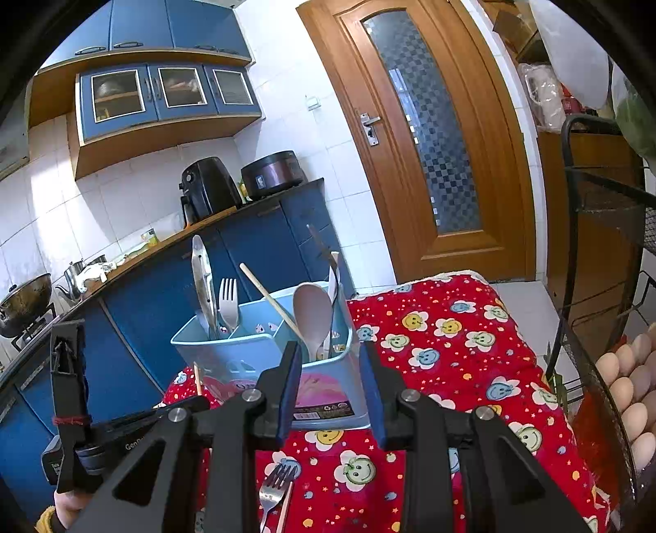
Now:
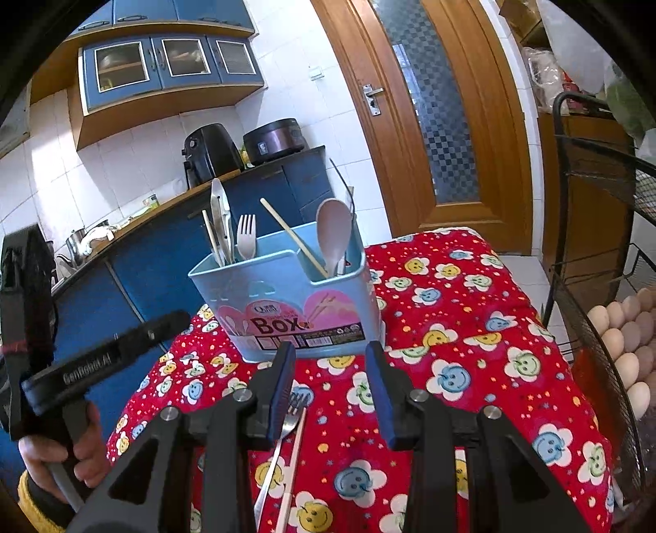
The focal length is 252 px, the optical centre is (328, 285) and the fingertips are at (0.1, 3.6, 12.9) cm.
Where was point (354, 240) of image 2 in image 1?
[340, 312]
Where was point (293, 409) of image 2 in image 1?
[280, 481]
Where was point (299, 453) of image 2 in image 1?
[284, 526]
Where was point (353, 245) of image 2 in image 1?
[340, 319]
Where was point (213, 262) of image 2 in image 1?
[198, 325]
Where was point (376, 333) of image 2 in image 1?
[366, 408]
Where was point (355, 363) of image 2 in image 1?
[343, 439]
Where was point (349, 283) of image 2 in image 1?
[334, 366]
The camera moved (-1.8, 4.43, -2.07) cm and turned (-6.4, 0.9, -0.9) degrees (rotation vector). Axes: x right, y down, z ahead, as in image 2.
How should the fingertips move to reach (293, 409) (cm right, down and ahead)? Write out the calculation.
Match in image 1: (280, 481)
Lens distortion: too large to triangulate
Depth by eye ~ 22.0 cm
Right of the camera ~ -3.4 cm
Down from the camera ~ 12.0 cm
From the fingertips = (right, down, depth) - fingertips = (-3.4, 12.0, 22.0) - (0.1, 3.6, 12.9) = (-3.5, 8.4, 9.1) cm
Would the fingertips close on that exact spot? no
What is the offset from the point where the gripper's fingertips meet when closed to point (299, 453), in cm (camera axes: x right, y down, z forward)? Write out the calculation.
Match in image 1: (284, 526)
Lens distortion: too large to triangulate
Depth by eye ~ 18.1 cm
Right of the camera ~ -2.5 cm
Down from the camera ~ 14.5 cm
From the fingertips = (right, down, depth) - fingertips = (-2.5, 14.5, 18.1) - (0.1, 3.6, 12.9) = (-2.6, 10.9, 5.2) cm
Would the fingertips close on that exact spot? no
